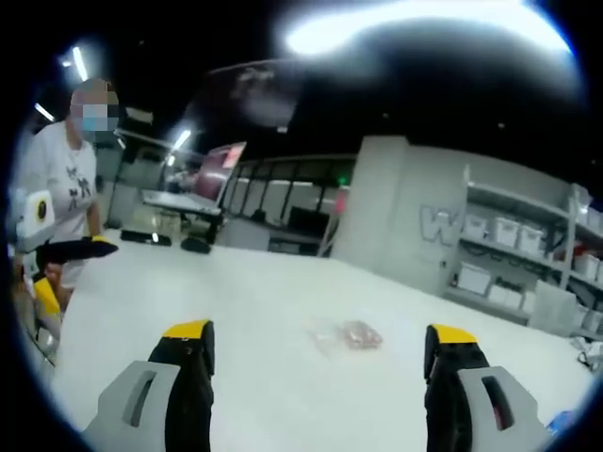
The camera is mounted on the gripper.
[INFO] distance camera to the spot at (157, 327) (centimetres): 17.0
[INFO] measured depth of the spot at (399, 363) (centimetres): 25.3
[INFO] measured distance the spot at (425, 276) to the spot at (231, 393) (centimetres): 270.9
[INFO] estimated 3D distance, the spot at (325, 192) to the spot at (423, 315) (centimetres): 348.3
